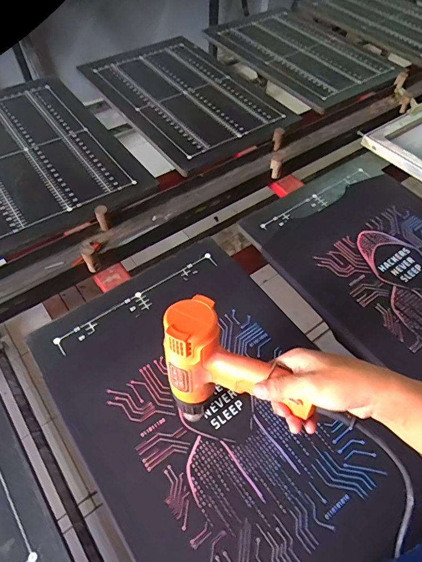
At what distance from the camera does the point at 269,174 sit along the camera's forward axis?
2.957 ft

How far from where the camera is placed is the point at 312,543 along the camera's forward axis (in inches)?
19.70

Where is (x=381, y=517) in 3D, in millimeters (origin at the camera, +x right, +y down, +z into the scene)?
(234, 325, 519)

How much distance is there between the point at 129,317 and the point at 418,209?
0.702 metres

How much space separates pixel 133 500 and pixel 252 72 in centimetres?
130.7

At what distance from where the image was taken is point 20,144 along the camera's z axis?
0.969m

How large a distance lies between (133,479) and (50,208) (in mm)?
587

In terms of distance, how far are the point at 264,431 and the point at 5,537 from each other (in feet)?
1.230

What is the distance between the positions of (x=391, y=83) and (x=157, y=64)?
0.743 meters

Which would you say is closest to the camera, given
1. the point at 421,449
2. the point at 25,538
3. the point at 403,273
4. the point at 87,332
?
the point at 421,449

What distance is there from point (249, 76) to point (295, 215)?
722 millimetres

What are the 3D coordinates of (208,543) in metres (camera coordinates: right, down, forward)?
(-0.003, 0.344, 0.496)

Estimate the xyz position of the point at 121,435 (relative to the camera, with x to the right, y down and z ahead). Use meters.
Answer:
(-0.134, 0.231, 0.565)

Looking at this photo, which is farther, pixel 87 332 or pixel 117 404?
pixel 87 332

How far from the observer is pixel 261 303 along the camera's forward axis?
0.701 m

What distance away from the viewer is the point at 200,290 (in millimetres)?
712

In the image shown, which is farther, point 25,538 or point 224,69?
point 224,69

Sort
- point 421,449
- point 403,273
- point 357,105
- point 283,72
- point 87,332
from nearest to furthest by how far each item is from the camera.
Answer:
point 421,449 < point 87,332 < point 403,273 < point 357,105 < point 283,72

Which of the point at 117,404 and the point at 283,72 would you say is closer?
the point at 117,404

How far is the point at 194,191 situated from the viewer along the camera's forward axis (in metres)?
0.868

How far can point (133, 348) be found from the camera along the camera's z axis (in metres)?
0.649

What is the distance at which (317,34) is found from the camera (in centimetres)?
139.7

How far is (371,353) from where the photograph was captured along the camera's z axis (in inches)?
25.94
